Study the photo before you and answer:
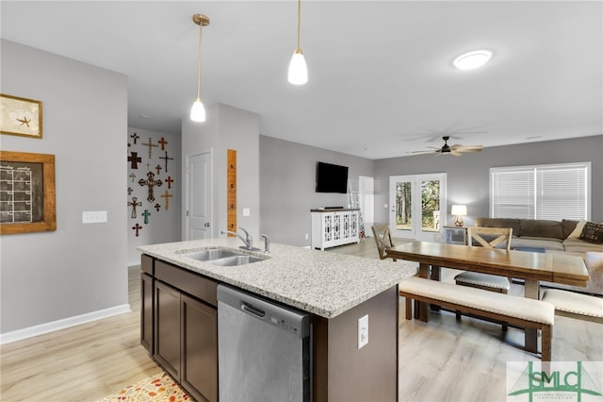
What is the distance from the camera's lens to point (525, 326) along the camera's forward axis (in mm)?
2043

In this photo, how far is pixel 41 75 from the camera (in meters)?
2.59

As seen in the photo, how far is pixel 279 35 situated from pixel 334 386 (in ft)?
7.87

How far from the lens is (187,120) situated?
14.6ft

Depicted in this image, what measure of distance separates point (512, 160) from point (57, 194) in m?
8.53

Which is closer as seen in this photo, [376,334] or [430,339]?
[376,334]

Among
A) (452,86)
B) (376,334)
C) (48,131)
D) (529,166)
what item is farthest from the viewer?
(529,166)

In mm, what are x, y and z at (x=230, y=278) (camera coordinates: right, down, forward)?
(-345, 377, 1375)

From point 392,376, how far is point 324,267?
0.65 m

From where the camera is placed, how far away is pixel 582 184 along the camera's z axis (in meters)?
6.04

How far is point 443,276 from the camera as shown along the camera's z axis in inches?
164

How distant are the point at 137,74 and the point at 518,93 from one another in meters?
4.49

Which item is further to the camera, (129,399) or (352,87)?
(352,87)

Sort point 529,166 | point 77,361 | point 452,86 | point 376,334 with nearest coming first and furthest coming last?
point 376,334 → point 77,361 → point 452,86 → point 529,166

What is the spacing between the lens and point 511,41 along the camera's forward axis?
92.6 inches

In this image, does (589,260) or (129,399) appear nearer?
(129,399)

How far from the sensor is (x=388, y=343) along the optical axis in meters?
1.44

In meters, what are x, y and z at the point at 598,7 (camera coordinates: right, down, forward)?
(2.02, -1.32, 1.93)

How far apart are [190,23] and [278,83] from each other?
1228mm

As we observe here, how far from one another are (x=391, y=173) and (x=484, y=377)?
294 inches

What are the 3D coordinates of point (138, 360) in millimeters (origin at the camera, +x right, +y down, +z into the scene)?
(-1280, 1243, 2219)

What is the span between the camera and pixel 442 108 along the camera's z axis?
4.16 meters

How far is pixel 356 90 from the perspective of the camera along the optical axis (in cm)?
345
